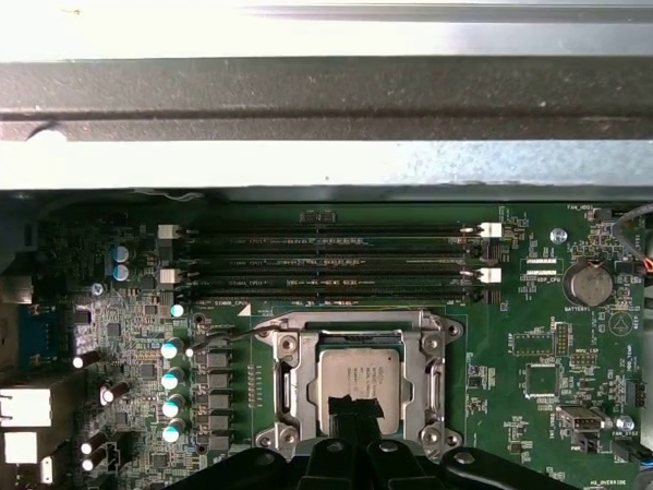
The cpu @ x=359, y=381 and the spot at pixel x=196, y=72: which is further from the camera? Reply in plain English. Out of the cpu @ x=359, y=381 and the spot at pixel x=196, y=72, the one further from the camera is the cpu @ x=359, y=381.
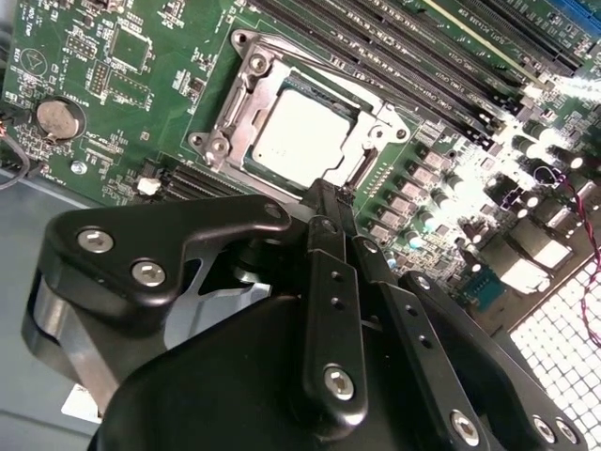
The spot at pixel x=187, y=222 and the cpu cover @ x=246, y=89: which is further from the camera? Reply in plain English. Out of the spot at pixel x=187, y=222 and the cpu cover @ x=246, y=89, the one further from the camera is the cpu cover @ x=246, y=89.
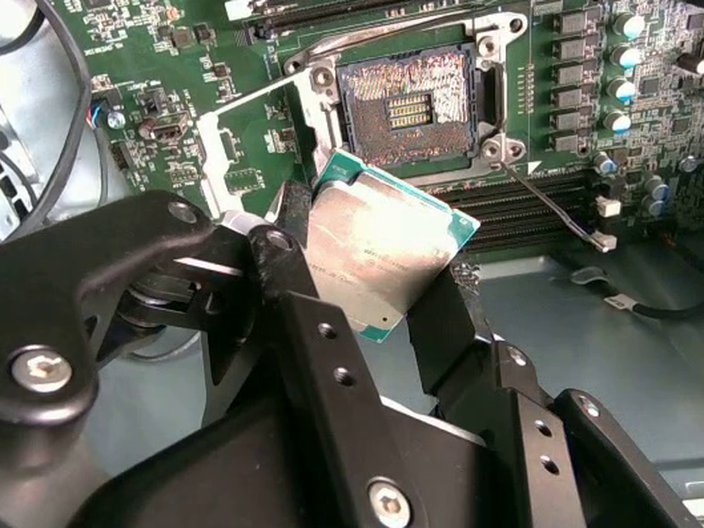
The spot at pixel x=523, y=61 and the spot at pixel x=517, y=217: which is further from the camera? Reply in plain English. Out of the spot at pixel x=523, y=61 and the spot at pixel x=517, y=217, the one further from the camera is the spot at pixel x=517, y=217.
